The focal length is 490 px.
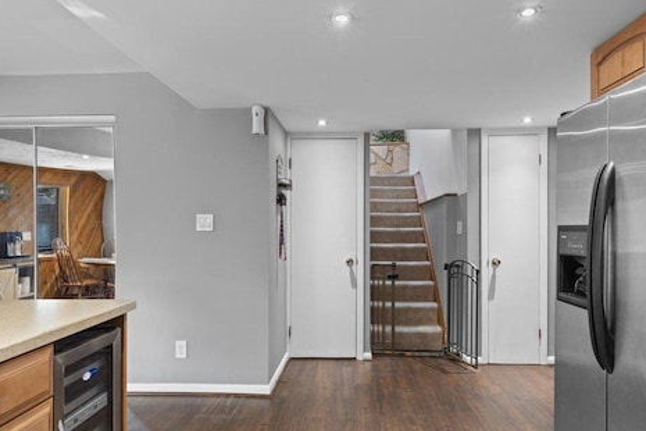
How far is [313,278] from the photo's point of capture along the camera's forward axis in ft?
15.6

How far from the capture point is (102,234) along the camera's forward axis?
3831 millimetres

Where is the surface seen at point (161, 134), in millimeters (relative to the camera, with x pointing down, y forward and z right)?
(-621, 3815, -1232)

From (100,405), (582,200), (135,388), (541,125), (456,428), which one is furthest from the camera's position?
(541,125)

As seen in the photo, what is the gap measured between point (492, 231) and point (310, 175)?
1.80 m

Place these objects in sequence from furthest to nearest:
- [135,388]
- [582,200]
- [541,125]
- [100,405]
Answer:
[541,125], [135,388], [582,200], [100,405]

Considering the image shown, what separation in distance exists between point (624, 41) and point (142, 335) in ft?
11.8

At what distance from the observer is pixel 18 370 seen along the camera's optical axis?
4.30ft

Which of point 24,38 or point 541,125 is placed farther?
point 541,125

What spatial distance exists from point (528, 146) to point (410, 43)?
260 cm

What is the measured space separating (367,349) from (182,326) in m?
1.84

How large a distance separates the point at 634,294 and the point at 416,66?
163cm

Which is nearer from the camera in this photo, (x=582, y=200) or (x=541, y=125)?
(x=582, y=200)

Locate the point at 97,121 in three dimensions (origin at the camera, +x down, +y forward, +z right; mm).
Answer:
(-720, 3851, -1730)

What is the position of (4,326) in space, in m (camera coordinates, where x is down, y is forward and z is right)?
(0.34, 1.52, -0.97)

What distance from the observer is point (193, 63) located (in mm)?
2756

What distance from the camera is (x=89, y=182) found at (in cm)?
386

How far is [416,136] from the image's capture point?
24.0 feet

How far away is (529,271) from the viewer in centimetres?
450

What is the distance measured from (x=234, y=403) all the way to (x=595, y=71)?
3091 mm

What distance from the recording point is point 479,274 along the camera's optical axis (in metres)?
4.52

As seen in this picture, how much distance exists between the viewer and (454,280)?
16.7 feet

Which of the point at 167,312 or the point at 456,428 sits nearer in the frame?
the point at 456,428
